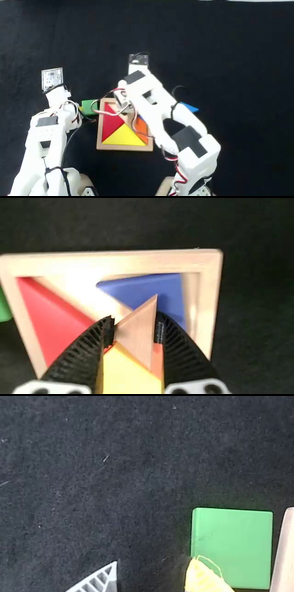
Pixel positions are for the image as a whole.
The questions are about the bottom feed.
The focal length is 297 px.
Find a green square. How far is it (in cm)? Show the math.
Pixel: (232, 546)
Edges: (190, 546), (271, 550)
Size in pixels = √((271 - 190)² + (550 - 546)²) = 81 px
Actual size ≈ 3.5 cm
Distance from the camera = focal length · actual size / size in pixels = 297 · 3.5 / 81 = 12.8 cm
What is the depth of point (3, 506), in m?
0.14
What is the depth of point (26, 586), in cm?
13.6
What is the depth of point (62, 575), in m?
0.14
